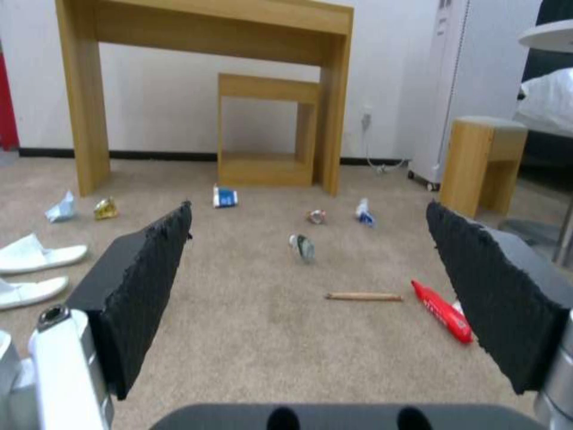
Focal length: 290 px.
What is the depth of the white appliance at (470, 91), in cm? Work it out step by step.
True size ≈ 59.3 cm
Edges: (424, 83), (516, 100)
Size in the image = √((516 − 424)² + (100 − 83)²) = 94 px
Depth = focal length × true size ÷ size in the image = 290 × 59.3 ÷ 94 = 182.9 cm
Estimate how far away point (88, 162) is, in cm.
140.8
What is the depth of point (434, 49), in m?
1.897
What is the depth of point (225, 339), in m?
0.735
